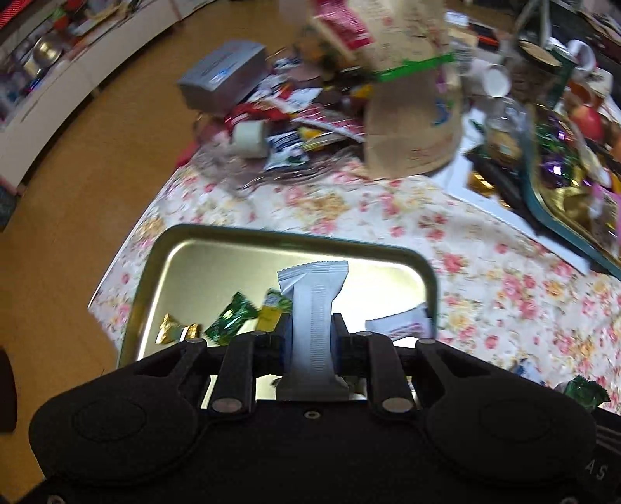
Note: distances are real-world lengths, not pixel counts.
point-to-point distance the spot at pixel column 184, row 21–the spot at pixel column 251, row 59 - 193.4 cm
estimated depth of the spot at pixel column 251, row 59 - 33.9 cm
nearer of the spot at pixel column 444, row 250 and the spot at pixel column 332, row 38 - the spot at pixel column 332, row 38
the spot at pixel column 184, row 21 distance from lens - 141.0 cm
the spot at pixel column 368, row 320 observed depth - 26.4 cm
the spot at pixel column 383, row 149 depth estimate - 29.7 cm
